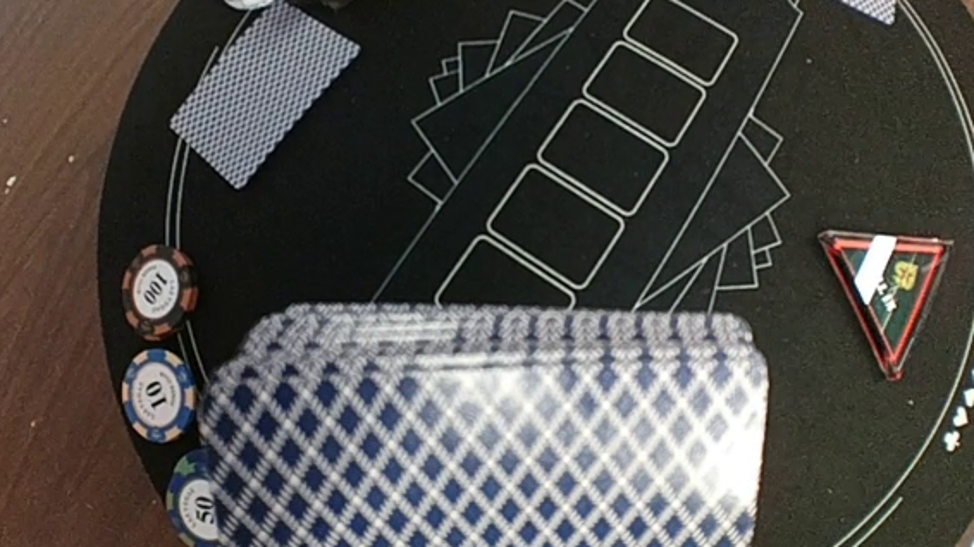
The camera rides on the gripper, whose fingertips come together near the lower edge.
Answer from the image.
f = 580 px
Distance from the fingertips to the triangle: 0.205 meters.
